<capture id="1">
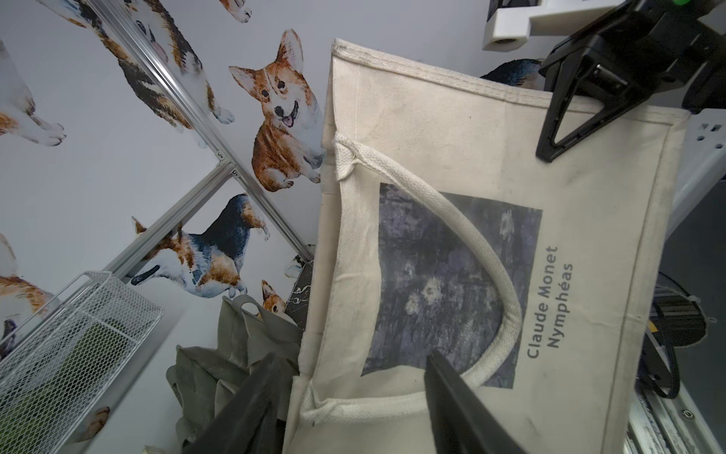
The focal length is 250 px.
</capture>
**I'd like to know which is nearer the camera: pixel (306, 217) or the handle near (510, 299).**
handle near (510, 299)

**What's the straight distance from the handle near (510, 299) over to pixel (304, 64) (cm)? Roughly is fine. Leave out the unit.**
59

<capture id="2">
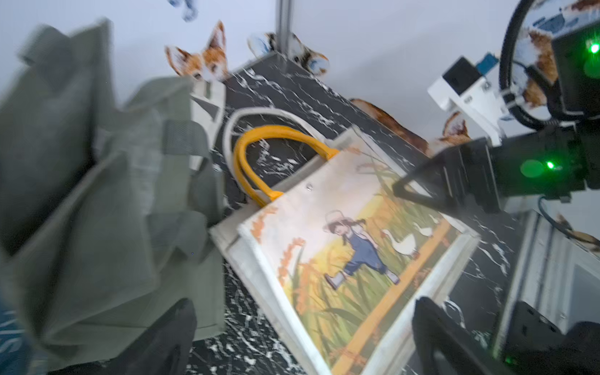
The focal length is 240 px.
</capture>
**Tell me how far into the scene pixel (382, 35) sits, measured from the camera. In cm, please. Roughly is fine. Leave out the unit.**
50

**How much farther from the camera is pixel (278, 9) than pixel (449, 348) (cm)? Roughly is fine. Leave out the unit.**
53

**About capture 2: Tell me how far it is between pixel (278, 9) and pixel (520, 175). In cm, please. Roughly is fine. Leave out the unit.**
63

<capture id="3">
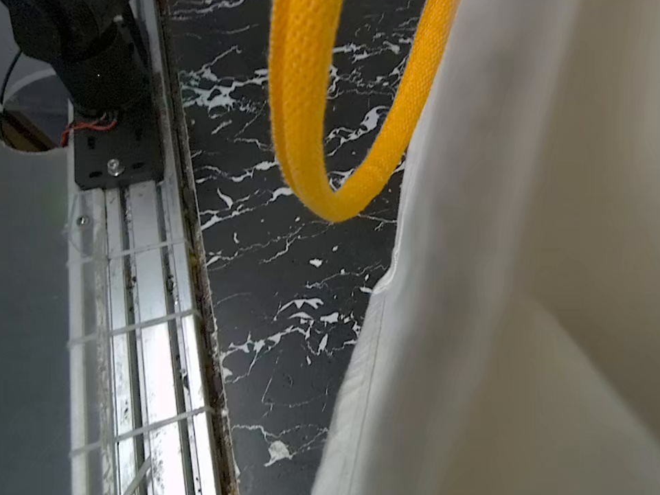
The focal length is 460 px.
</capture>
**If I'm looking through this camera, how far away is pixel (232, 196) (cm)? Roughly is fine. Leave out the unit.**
43

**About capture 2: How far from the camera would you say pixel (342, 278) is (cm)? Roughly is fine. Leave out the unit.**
36

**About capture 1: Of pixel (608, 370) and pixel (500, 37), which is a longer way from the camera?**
pixel (608, 370)

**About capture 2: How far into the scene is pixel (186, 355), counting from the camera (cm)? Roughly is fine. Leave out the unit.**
9

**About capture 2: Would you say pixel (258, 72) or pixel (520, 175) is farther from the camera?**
pixel (258, 72)

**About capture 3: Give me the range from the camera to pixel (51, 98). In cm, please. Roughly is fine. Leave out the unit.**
50

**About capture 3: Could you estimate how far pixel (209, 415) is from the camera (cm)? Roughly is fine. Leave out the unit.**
34

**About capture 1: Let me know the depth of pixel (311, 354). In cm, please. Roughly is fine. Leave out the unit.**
21

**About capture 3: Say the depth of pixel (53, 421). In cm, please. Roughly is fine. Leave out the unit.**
35

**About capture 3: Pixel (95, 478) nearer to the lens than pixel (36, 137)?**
Yes

